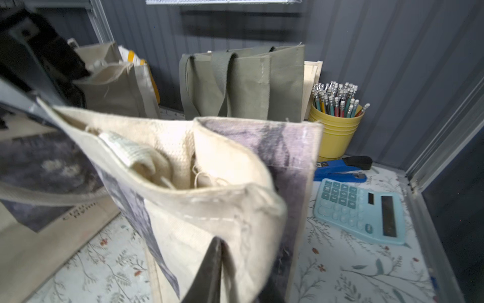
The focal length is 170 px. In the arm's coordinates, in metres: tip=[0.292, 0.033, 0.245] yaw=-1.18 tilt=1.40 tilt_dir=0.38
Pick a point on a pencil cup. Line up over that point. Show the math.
Pencil cup: pixel (340, 127)
Spot straight below the gripper: (235, 245)
Error right in the picture ~ 0.243 m
Error up in the picture ~ 0.294 m
Picture right, in the arm's axes = (cos(yaw), sin(yaw)) = (cos(-1.18), sin(-1.18)) = (0.381, -0.925)
Picture up, in the arm's axes = (-sin(yaw), cos(yaw)) = (0.925, 0.381)
Move = error right * picture right + error up * picture up = 0.243 * (0.381, -0.925) + 0.294 * (0.925, 0.381) = (0.365, -0.113) m
New position = tip + move = (0.292, 0.033) + (0.365, -0.113) = (0.657, -0.080) m
Distance to move = sqrt(0.365**2 + (-0.113)**2) = 0.382 m
Already lined up (within 0.02 m)? 0.382 >= 0.02, so no
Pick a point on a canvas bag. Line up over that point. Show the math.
Canvas bag: pixel (49, 179)
Spot straight below the gripper: (235, 245)
Error right in the picture ~ -0.261 m
Error up in the picture ~ 0.119 m
Picture right, in the arm's axes = (cos(yaw), sin(yaw)) = (cos(-1.18), sin(-1.18)) = (0.381, -0.925)
Picture up, in the arm's axes = (-sin(yaw), cos(yaw)) = (0.925, 0.381)
Move = error right * picture right + error up * picture up = -0.261 * (0.381, -0.925) + 0.119 * (0.925, 0.381) = (0.011, 0.287) m
New position = tip + move = (0.292, 0.033) + (0.011, 0.287) = (0.303, 0.320) m
Distance to move = sqrt(0.011**2 + 0.287**2) = 0.287 m
Already lined up (within 0.02 m)? 0.287 >= 0.02, so no
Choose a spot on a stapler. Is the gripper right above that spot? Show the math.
Stapler: pixel (330, 169)
Spot straight below the gripper: (235, 245)
Error right in the picture ~ 0.245 m
Error up in the picture ~ 0.269 m
Picture right, in the arm's axes = (cos(yaw), sin(yaw)) = (cos(-1.18), sin(-1.18)) = (0.381, -0.925)
Picture up, in the arm's axes = (-sin(yaw), cos(yaw)) = (0.925, 0.381)
Move = error right * picture right + error up * picture up = 0.245 * (0.381, -0.925) + 0.269 * (0.925, 0.381) = (0.342, -0.124) m
New position = tip + move = (0.292, 0.033) + (0.342, -0.124) = (0.634, -0.091) m
Distance to move = sqrt(0.342**2 + (-0.124)**2) = 0.364 m
Lined up (within 0.02 m)? 0.364 >= 0.02, so no
